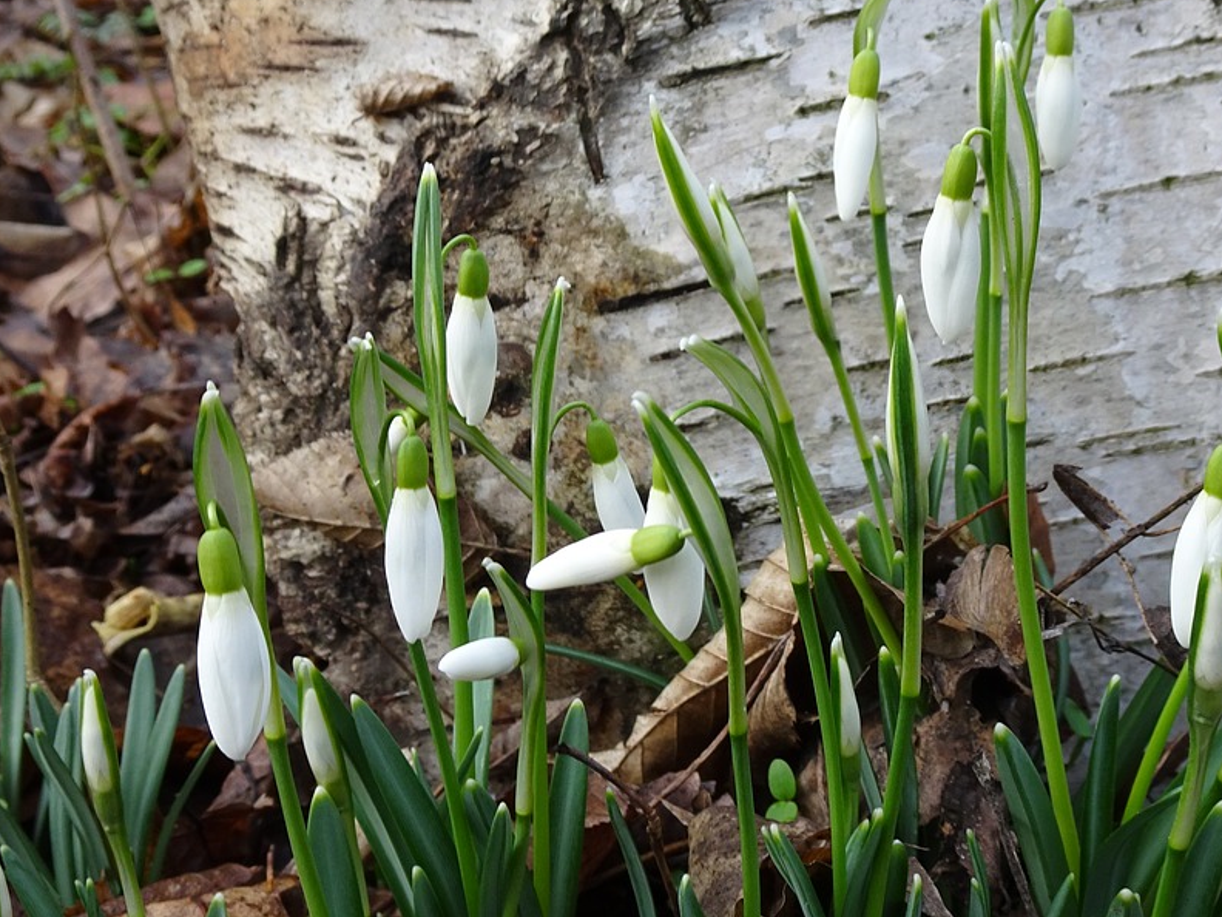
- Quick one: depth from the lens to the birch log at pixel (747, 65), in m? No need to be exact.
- Approximately 0.37 m.
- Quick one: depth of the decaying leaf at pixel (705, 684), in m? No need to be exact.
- Approximately 0.34 m.
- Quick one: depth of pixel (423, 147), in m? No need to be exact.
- Approximately 0.38 m.
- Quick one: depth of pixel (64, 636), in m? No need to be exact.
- Approximately 0.43 m.
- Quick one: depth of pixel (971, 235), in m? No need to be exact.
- Approximately 0.27 m.
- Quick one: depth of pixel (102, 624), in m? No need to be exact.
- Approximately 0.43 m.
